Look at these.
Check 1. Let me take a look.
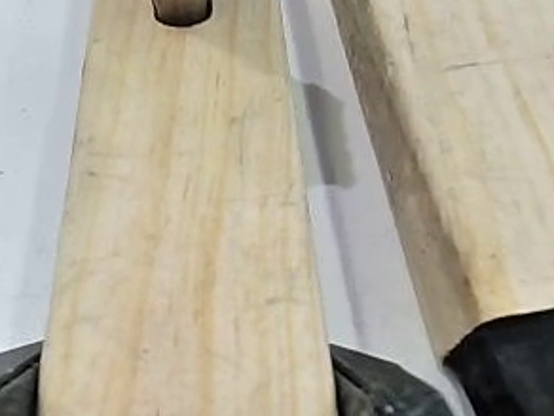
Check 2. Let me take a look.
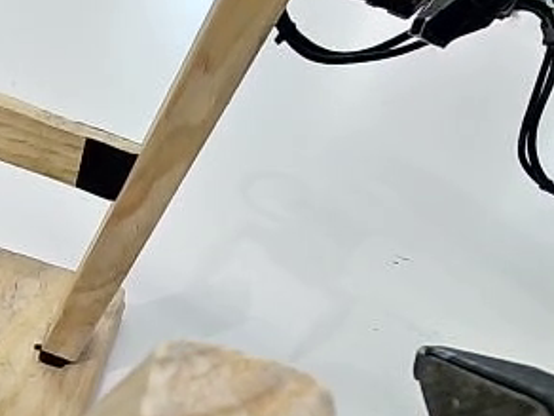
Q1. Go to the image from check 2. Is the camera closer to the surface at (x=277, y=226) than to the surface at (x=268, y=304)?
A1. No.

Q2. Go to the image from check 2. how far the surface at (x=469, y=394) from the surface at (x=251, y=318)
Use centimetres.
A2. 31.0 cm.

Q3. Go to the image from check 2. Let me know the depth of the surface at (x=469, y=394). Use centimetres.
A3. 8.4 cm.

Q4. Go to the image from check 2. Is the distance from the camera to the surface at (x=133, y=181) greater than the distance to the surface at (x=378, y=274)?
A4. No.

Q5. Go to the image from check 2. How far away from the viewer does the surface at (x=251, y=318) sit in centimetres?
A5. 38.7 cm.

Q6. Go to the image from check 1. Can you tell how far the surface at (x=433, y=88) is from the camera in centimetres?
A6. 12.0 cm.

